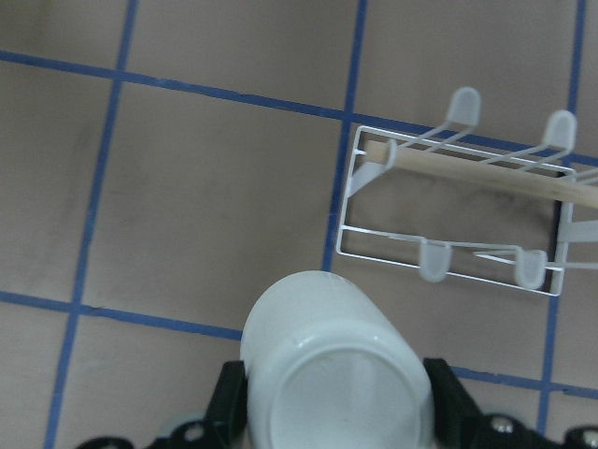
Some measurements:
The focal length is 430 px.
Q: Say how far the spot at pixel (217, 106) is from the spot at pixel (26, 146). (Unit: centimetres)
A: 19.4 centimetres.
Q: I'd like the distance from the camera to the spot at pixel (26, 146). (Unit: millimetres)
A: 431 millimetres.
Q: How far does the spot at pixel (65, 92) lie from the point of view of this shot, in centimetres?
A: 43.6 centimetres.
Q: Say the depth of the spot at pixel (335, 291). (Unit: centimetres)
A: 16.9 centimetres.
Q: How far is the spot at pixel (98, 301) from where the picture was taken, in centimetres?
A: 42.4 centimetres.
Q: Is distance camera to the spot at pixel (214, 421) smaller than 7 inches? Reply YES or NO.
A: YES.
